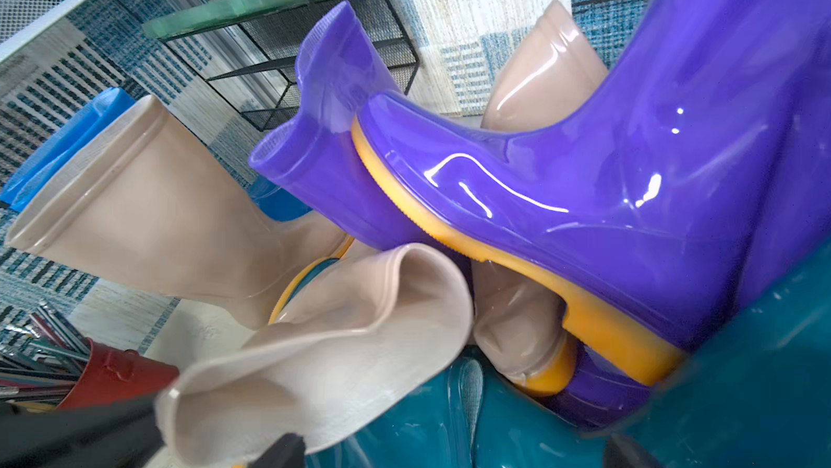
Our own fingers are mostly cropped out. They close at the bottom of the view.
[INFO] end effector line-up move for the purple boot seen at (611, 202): Right by 7.7 cm, up by 3.2 cm
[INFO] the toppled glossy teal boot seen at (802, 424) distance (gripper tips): 13.7 cm
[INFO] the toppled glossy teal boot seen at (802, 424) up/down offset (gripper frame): Down by 2.4 cm
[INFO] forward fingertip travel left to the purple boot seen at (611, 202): 10.6 cm
